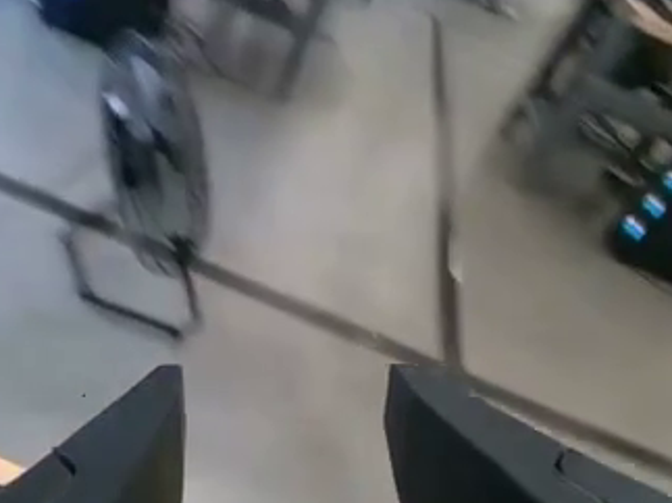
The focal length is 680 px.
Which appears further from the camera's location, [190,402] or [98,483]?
[190,402]

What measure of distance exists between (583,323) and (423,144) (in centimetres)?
107.0

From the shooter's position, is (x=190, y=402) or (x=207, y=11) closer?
(x=190, y=402)

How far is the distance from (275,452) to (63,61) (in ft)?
5.471

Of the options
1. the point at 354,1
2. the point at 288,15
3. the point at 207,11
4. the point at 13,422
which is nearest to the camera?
the point at 13,422

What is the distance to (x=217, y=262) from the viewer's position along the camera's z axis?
1.857m

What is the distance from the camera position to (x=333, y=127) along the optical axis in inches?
111.94

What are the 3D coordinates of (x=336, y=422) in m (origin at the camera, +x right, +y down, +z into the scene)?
(-0.005, 0.407, 1.605)

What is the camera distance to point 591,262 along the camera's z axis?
9.475 feet

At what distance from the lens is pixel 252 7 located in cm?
298.2

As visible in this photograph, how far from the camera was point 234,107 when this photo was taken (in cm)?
260.8

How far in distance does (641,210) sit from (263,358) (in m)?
2.017

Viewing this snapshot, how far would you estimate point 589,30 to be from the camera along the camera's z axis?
126.74 inches

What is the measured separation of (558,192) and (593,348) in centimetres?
114.9

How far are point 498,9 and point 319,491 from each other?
4933 millimetres

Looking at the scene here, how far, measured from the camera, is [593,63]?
291.6cm

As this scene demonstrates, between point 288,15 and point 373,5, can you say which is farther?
point 373,5

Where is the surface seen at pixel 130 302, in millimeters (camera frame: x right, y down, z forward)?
(-505, 125, 1597)

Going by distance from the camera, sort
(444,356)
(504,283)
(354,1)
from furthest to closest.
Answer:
(354,1) → (504,283) → (444,356)

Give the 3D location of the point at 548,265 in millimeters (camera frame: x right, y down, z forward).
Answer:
(789, 54, 2710)

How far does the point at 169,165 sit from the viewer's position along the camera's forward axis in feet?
4.458

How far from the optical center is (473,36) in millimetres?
4921

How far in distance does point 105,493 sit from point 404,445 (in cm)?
4.7
